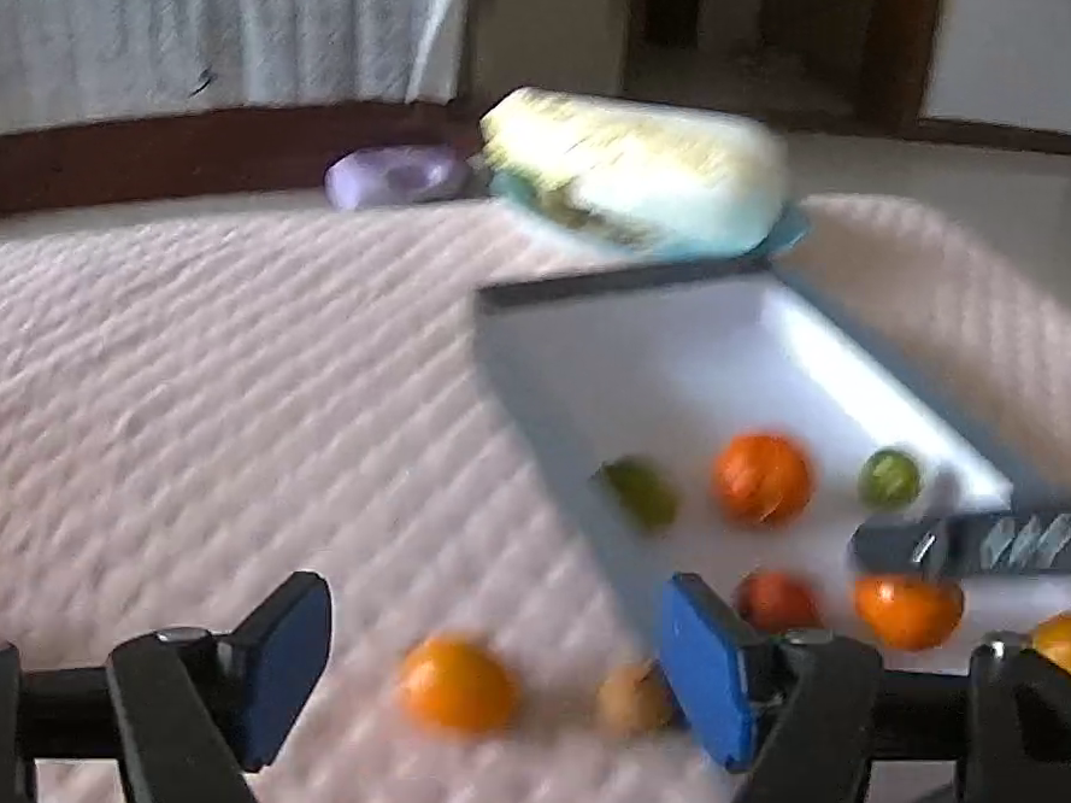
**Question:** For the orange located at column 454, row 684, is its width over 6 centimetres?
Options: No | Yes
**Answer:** No

